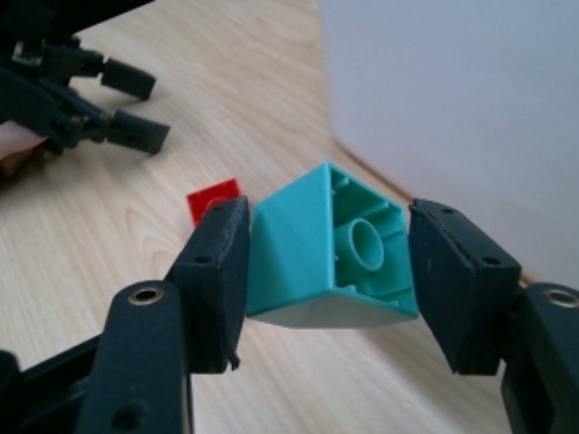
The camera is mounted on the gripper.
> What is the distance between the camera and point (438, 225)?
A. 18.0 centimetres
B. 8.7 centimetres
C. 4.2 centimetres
B. 8.7 centimetres
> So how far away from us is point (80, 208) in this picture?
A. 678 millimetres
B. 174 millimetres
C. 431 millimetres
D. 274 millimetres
D. 274 millimetres
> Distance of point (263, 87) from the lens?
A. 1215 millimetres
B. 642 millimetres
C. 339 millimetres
C. 339 millimetres
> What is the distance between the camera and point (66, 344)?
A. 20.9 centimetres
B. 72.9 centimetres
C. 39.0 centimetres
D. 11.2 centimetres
A. 20.9 centimetres
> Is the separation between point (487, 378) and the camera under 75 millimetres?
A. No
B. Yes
A. No
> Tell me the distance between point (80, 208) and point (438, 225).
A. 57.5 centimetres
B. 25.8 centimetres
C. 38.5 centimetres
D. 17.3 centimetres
B. 25.8 centimetres
